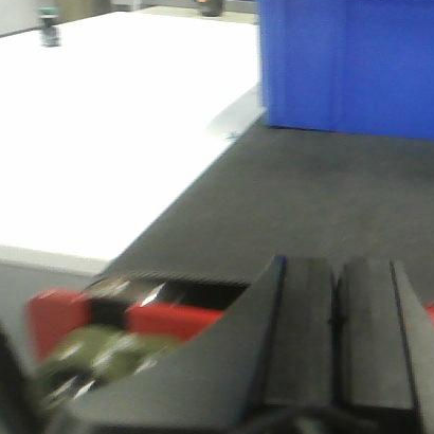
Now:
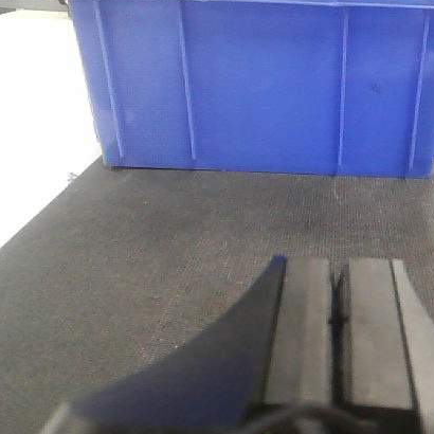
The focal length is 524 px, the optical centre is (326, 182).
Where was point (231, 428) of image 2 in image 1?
on the gripper
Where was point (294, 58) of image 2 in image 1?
[427, 42]
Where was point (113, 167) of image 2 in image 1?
[272, 126]
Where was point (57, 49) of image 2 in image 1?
[197, 37]
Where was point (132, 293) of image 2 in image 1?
[309, 205]
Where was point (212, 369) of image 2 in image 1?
on the gripper
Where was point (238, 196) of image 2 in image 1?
[373, 151]
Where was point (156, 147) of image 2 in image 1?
[307, 111]
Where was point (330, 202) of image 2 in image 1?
out of view
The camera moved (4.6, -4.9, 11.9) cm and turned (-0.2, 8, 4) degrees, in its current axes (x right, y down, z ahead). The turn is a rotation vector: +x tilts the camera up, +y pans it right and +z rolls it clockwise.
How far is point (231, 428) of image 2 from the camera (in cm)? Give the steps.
Same point in image 1: it moves with the camera, so can't triangulate
Depth by eye ≈ 6.6 cm
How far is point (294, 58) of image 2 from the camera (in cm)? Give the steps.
Same point in image 1: (427, 42)
Lens distortion: small
Without the rotation = (427, 42) rotated by (0.2, -8, -4) degrees = (343, 38)
Parallax in x = 343 − 294 = 49 px
Pixels from centre = 343 − 326 = 17 px
Depth = (focal length × move right − pixels from centre × move ahead) / parallax = (524 × 4.6 − 17 × 11.9) / 49 = (2410.4 − 202.3) / 49 = 2208.1 / 49 = 45.1 cm
